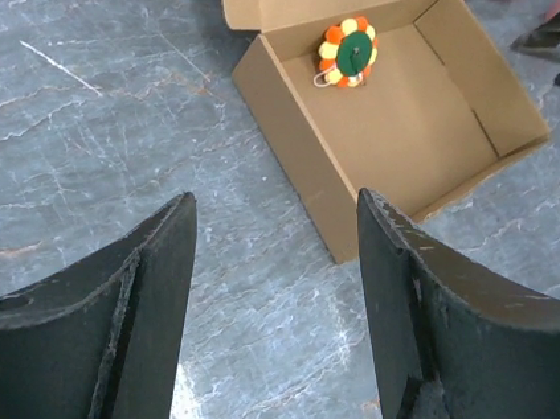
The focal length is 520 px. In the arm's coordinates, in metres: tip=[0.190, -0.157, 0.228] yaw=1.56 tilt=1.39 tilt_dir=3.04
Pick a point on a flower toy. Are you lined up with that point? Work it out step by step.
Flower toy: pixel (348, 48)
Spot straight below the gripper: (120, 321)
Offset right in the picture ≈ 0.159 m
Offset up in the picture ≈ 0.239 m
Picture right, in the arm's axes = (cos(yaw), sin(yaw)) = (cos(1.56), sin(1.56)) = (0.011, 1.000)
Picture up, in the arm's axes = (-sin(yaw), cos(yaw)) = (-1.000, 0.011)
Move = offset right * picture right + offset up * picture up = 0.159 * (0.011, 1.000) + 0.239 * (-1.000, 0.011) = (-0.237, 0.162) m
Goal = tip + move = (0.190, -0.157) + (-0.237, 0.162) = (-0.047, 0.005) m
Length of the move = sqrt((-0.237)^2 + 0.162^2) = 0.287 m
Lined up (within 0.02 m)? 0.287 >= 0.02, so no
